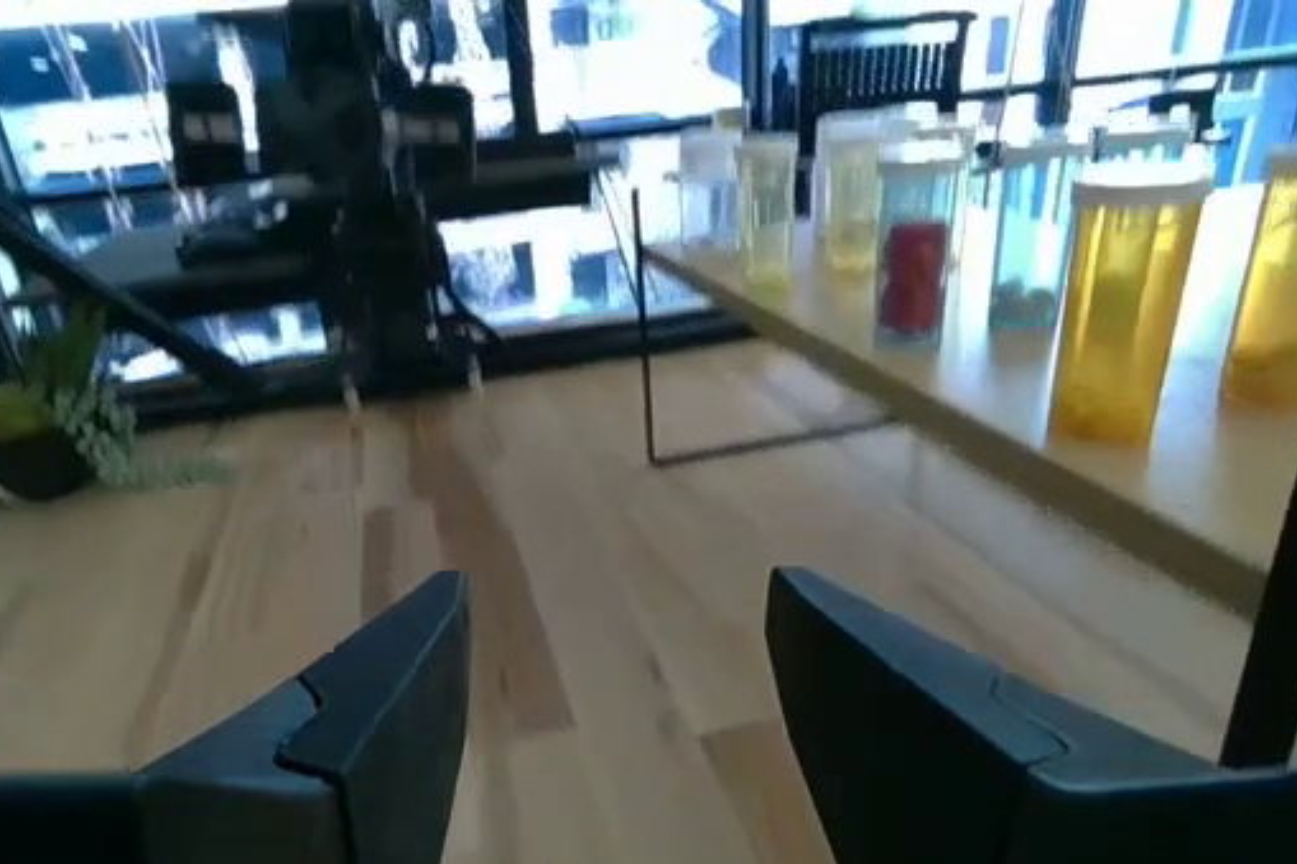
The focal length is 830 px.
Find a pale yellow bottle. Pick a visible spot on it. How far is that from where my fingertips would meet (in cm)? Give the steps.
Where the fingertips would meet: pixel (635, 599), depth ~ 10.9 cm
Pale yellow bottle: pixel (1140, 200), depth ~ 17.3 cm
Forward = object depth - fingertip depth = 17.3 - 10.9 = 6.4 cm
Right of the fingertips ~ 11.3 cm
Down from the fingertips ~ -7.3 cm
Straight-line distance = sqrt(forward**2 + right**2 + down**2) = sqrt(6.4**2 + 11.3**2 + (-7.3)**2) = 14.9 cm
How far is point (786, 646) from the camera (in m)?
0.10
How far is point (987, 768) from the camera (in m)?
0.06
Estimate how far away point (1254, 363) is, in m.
0.21
